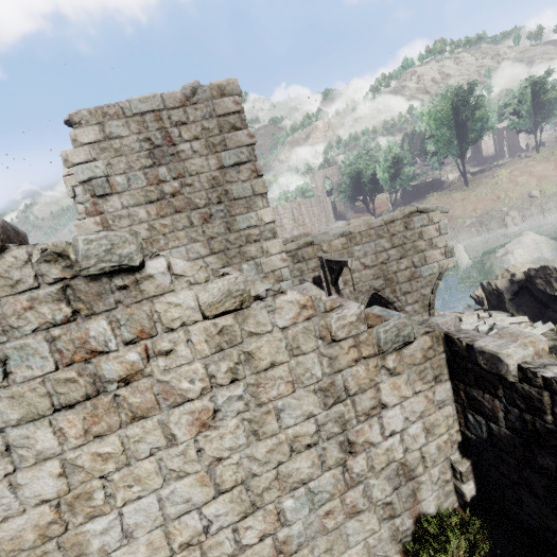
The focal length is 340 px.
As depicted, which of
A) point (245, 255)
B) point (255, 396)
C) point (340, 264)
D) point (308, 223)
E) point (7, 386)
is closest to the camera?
point (7, 386)

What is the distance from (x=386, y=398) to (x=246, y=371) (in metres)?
2.43

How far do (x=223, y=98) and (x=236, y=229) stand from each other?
333 centimetres

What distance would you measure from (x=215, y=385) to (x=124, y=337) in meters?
1.30

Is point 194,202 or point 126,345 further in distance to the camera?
point 194,202

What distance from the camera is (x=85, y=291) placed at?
3983 mm

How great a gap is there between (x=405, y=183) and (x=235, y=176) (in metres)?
42.5

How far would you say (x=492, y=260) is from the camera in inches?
1014

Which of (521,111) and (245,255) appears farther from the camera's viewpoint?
(521,111)

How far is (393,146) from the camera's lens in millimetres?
79285

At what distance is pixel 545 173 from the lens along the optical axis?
38590 mm

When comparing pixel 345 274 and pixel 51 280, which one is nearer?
pixel 51 280

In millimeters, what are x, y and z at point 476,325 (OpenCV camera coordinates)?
(7378, 1737, 12446)

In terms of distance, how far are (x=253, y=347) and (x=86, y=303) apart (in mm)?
2102

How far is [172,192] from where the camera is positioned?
8.79 meters

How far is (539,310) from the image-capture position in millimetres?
11757

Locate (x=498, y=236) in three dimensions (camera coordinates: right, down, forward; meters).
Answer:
(21.63, -4.18, 32.96)

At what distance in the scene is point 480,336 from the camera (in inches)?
220

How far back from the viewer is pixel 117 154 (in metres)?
8.46

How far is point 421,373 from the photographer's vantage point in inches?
224

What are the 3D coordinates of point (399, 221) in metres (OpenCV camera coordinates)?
(4.01, -1.90, 11.18)

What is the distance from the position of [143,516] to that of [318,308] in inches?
138

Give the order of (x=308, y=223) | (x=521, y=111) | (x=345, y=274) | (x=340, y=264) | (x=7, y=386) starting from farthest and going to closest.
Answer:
(x=521, y=111) → (x=308, y=223) → (x=345, y=274) → (x=340, y=264) → (x=7, y=386)
